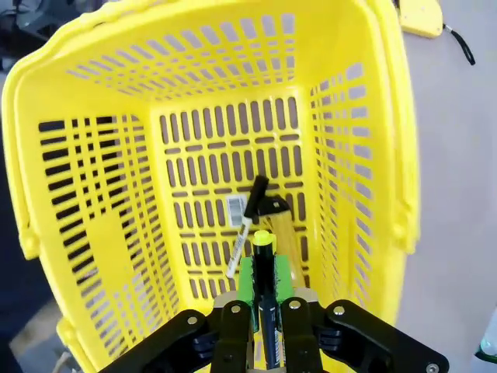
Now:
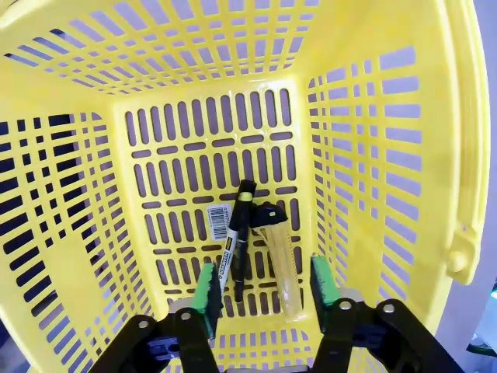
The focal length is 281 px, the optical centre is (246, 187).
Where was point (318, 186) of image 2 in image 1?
[319, 181]
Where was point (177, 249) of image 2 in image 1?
[200, 234]
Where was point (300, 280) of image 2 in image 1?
[305, 268]
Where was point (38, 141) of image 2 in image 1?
[87, 136]
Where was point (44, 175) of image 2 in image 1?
[91, 163]
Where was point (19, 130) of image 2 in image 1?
[73, 127]
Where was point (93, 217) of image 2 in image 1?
[130, 201]
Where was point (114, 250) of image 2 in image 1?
[146, 230]
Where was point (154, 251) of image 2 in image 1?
[180, 234]
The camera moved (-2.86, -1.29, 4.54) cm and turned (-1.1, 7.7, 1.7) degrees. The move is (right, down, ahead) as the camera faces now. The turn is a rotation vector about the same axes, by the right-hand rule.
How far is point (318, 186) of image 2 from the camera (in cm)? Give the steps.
Match in image 1: (319, 181)
Lens distortion: small
With the camera's turn undone = (319, 181) rotated by (1.1, -7.7, -1.7) degrees = (280, 174)
Disparity in x = 280 - 318 = -38 px
Pixels from centre = 280 - 246 = 34 px
Depth = (focal length · move right - pixels from centre · move ahead) / disparity = (281 · (-2.86) - 34 · 4.54) / (-38) = (-803.66 - 154.36) / (-38) = -958.02 / (-38) = 25.2 cm
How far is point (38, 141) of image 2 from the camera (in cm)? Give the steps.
Match in image 1: (87, 136)
Lens distortion: too large to triangulate
Depth by eye ≈ 15.8 cm
